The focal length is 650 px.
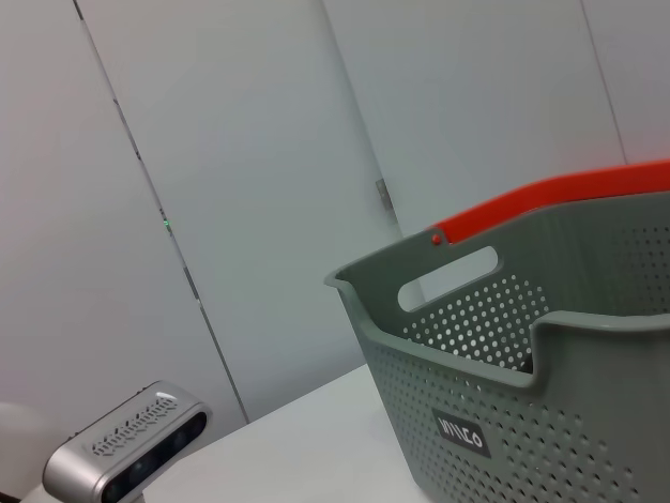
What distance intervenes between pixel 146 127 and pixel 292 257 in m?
0.25

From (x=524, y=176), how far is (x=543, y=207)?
81 mm

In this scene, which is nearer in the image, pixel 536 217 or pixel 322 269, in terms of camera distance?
pixel 536 217

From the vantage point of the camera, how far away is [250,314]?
88.4 cm

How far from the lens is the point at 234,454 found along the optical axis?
0.77 m

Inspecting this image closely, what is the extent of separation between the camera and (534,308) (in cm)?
62.2

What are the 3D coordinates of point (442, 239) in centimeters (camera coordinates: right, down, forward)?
(9.9, -1.1, 59.3)

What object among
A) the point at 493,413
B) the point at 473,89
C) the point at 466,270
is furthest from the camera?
the point at 466,270

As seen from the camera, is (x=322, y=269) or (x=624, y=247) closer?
(x=624, y=247)

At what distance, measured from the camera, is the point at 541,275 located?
0.62 meters

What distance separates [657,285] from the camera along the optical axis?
21.33 inches

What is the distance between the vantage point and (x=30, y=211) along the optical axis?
0.79 meters

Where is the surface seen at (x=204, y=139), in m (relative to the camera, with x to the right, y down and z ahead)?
(-0.168, -0.145, 0.841)

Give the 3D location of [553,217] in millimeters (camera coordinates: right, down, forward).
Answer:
(203, -31, 603)

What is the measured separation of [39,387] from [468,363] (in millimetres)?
648

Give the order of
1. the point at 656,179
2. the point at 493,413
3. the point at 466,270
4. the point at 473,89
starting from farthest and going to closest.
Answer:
1. the point at 466,270
2. the point at 473,89
3. the point at 656,179
4. the point at 493,413

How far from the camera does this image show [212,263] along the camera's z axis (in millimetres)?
862

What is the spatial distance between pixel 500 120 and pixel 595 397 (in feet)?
1.50

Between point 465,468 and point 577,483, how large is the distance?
0.12 metres

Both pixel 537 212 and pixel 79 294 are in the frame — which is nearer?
pixel 537 212

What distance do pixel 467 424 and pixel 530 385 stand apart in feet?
0.30

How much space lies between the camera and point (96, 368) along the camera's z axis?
2.738 ft

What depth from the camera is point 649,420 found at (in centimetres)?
25.7
